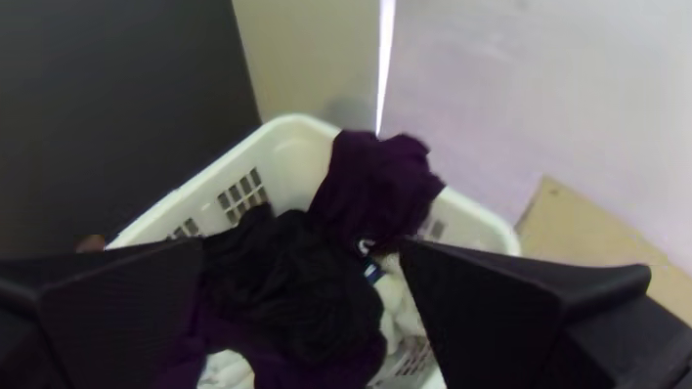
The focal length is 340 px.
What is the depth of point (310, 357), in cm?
38.2
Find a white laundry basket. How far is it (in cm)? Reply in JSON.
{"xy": [299, 125], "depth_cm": 53.1}
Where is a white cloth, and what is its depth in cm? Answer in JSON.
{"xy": [226, 379], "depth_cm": 39.5}
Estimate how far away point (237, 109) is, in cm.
118.9
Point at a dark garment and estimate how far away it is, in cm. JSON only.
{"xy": [372, 194], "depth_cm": 43.3}
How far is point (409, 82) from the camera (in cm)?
66.0
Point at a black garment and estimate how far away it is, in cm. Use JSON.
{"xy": [284, 282], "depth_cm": 45.6}
